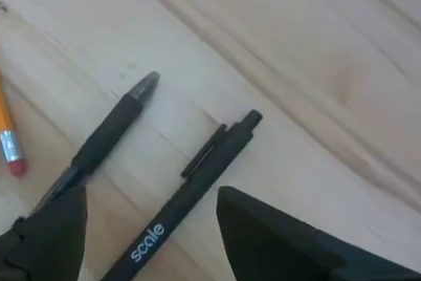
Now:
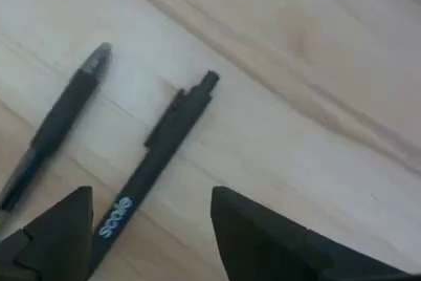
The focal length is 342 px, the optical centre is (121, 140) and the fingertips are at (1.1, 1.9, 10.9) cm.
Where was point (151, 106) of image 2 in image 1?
[192, 138]
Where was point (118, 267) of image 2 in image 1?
out of view
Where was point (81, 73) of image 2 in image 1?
[128, 99]
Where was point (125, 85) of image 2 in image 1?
[168, 114]
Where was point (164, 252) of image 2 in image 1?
out of view
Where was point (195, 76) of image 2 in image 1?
[238, 113]
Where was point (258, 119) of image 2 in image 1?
[295, 161]
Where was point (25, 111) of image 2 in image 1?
[70, 131]
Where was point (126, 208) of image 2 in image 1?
[158, 235]
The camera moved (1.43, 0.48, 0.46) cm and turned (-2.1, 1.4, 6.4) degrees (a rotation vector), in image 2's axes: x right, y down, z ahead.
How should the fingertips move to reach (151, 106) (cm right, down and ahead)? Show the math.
Match in image 1: (192, 138)
Lens distortion: small
With the camera's turn undone = (192, 138) rotated by (2.1, -1.4, -6.4) degrees = (182, 118)
Parallax in x = 182 - 151 = 31 px
Pixels from centre = 182 - 121 = 61 px
Depth = (focal length * move right - pixels from centre * move ahead) / parallax = (342 * 1.43 - 61 * 0.46) / 31 = (489.06 - 28.06) / 31 = 461 / 31 = 14.9 cm
Right of the camera = (x - centre x) * depth / focal length = (151 - 121) * 14.9 / 342 = 1.3 cm
Down from the camera = (y - centre y) * depth / focal length = (106 - 140) * 14.9 / 342 = -1.5 cm
From the fingertips = (right, down, depth) - fingertips = (1.3, -1.5, 14.9) - (1.1, 1.9, 10.9) = (0.2, -3.4, 4.0) cm
Between the fingers? no
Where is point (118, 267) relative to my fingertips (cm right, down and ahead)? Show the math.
Match in image 1: out of view, so can't triangulate
Depth: about 14.4 cm
Right of the camera = (x - centre x) * depth / focal length = (118 - 121) * 14.4 / 342 = -0.1 cm
Down from the camera = (y - centre y) * depth / focal length = (267 - 140) * 14.4 / 342 = 5.3 cm
From the fingertips = (right, down, depth) - fingertips = (-0.1, 5.3, 14.4) - (1.1, 1.9, 10.9) = (-1.2, 3.4, 3.5) cm
Between the fingers? no
